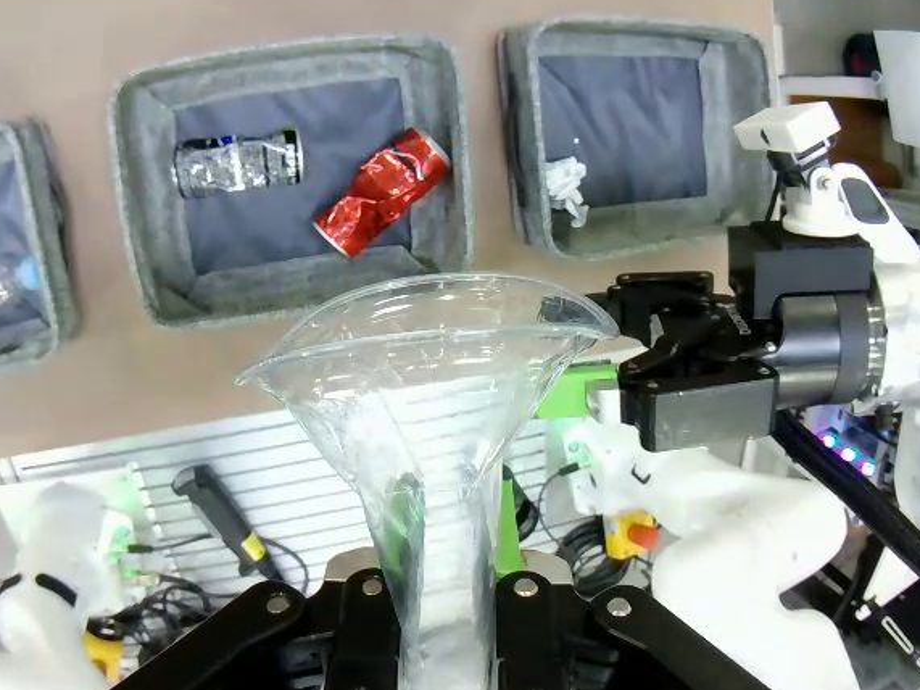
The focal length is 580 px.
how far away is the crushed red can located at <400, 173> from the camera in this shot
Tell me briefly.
The range from the camera to the crushed red can located at <400, 173> is 484 mm.
